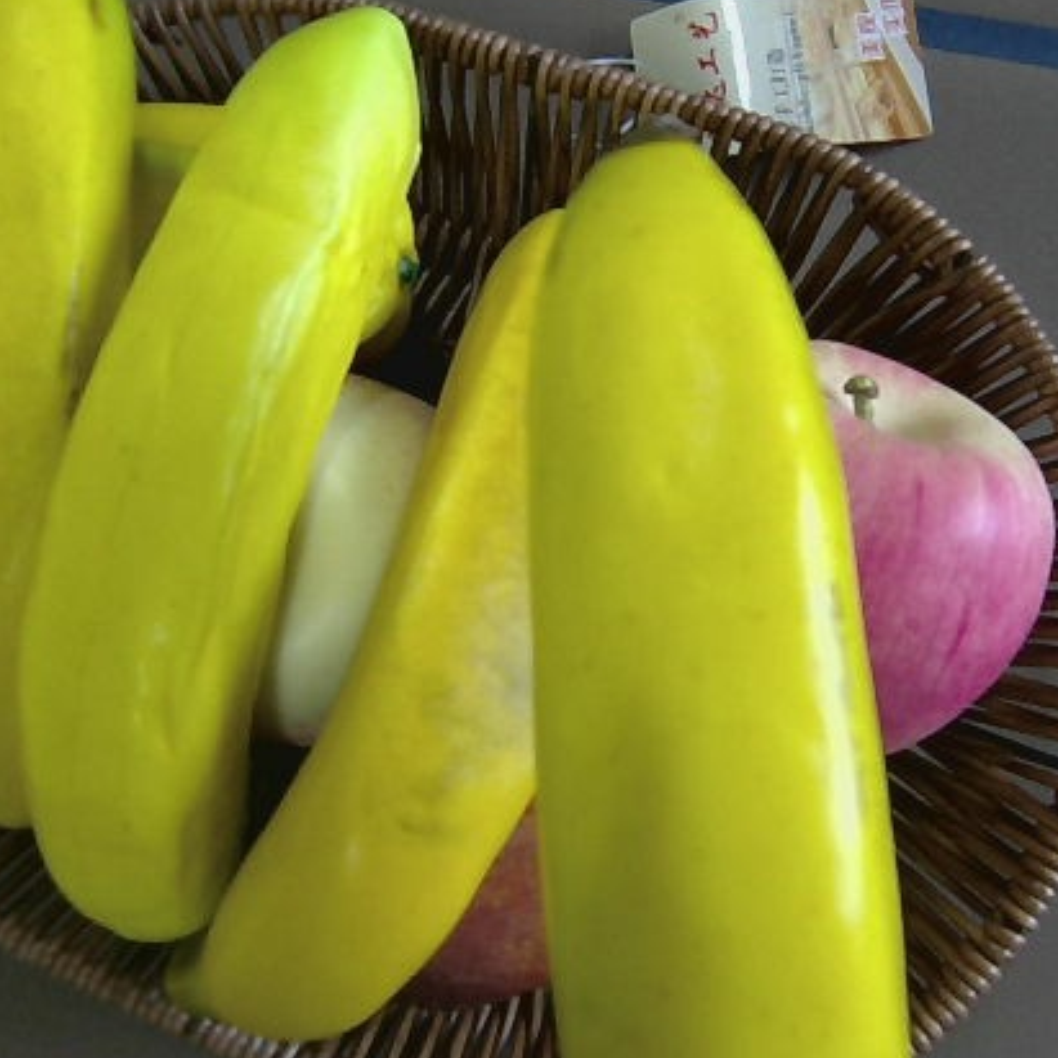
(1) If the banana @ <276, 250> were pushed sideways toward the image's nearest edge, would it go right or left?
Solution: Left
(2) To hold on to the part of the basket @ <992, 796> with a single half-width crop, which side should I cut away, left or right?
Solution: Left
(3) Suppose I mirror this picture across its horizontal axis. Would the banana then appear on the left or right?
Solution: Left
